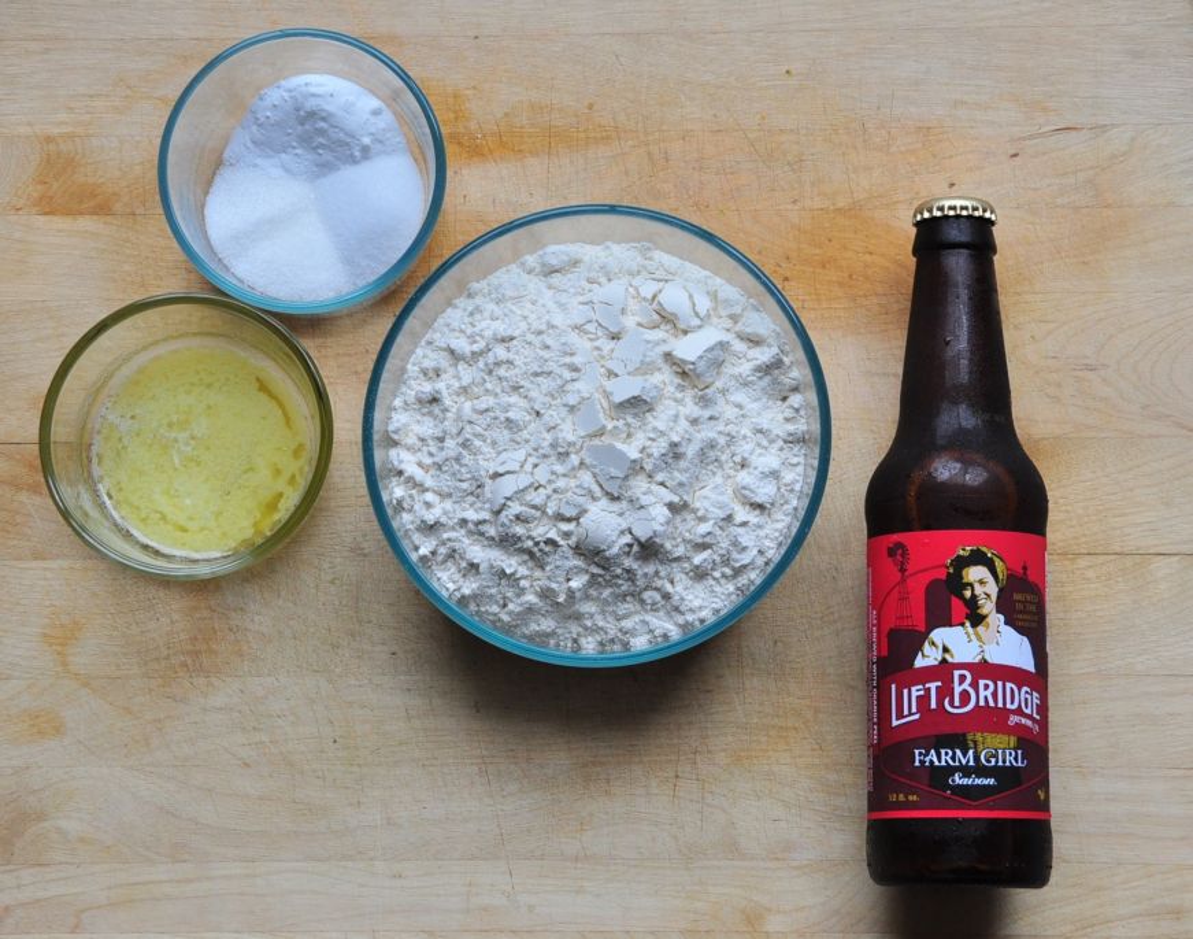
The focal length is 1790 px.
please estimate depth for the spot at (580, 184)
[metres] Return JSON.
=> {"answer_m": 0.637}
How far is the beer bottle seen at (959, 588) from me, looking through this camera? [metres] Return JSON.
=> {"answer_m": 0.568}
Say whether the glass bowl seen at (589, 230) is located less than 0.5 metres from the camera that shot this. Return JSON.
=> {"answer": false}
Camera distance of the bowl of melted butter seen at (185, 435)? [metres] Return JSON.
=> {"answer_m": 0.624}
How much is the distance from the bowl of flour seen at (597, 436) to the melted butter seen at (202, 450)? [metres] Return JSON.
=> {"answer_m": 0.150}
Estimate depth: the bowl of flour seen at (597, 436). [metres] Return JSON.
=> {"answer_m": 0.563}
